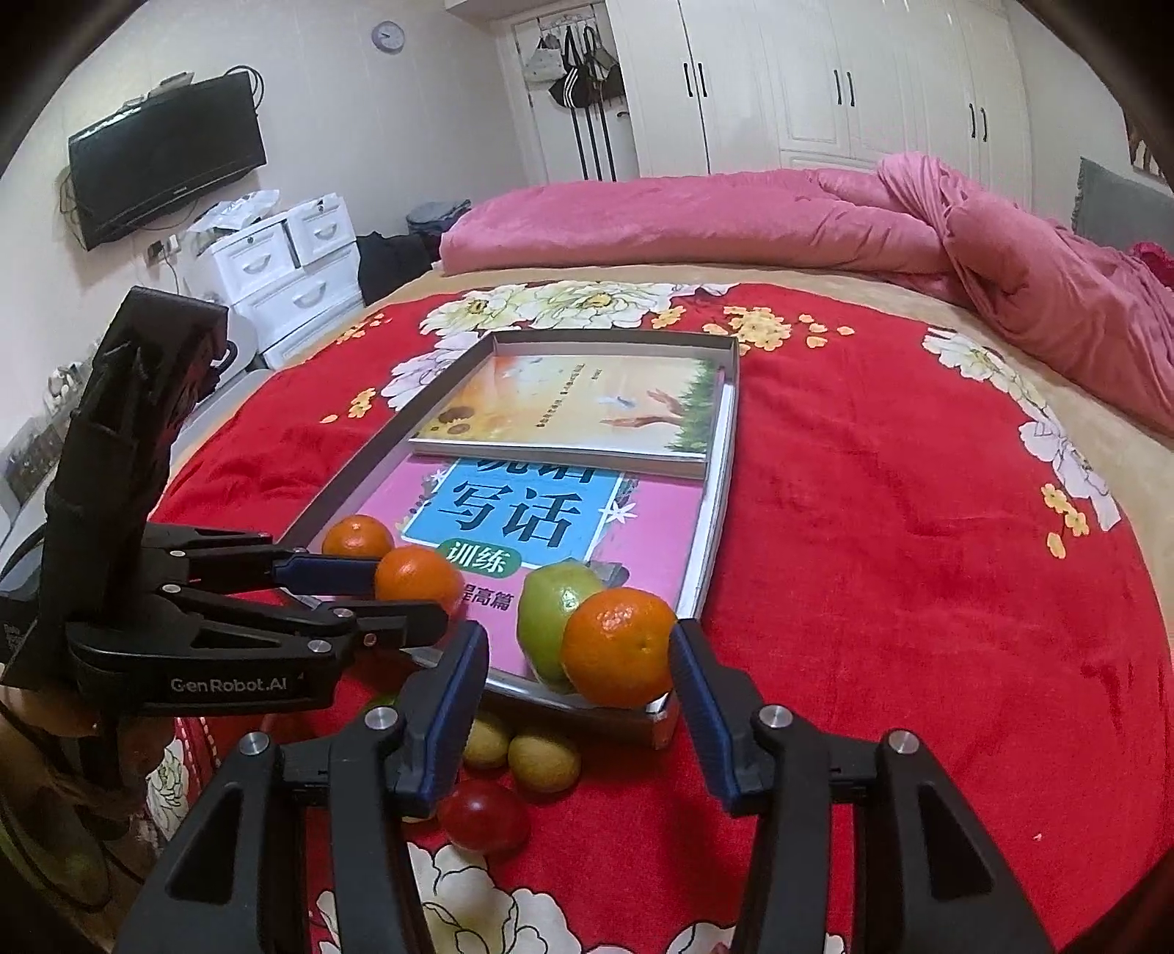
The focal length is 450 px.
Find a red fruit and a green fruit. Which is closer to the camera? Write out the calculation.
Red fruit: pixel (483, 816), depth ≈ 12.5 cm
Green fruit: pixel (552, 591), depth ≈ 16.1 cm
Depths: 12.5 < 16.1
Closer: red fruit
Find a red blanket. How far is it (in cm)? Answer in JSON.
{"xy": [927, 564], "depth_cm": 17.6}
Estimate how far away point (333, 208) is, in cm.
111.2
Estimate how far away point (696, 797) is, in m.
0.130
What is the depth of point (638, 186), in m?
0.695
